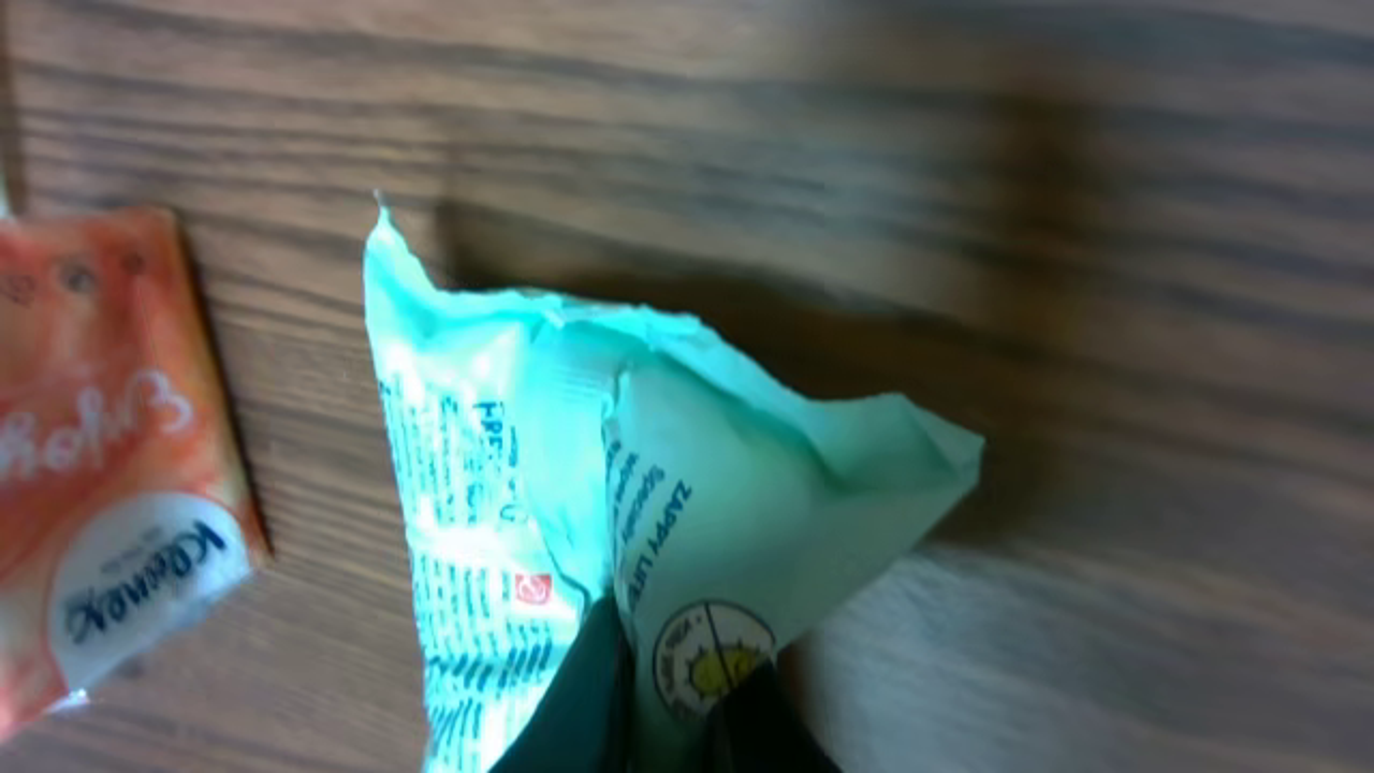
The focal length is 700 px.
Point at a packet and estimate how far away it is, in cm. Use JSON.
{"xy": [132, 535], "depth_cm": 12.1}
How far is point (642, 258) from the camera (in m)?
0.097
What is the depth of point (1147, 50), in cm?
7.0
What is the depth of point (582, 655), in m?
0.075
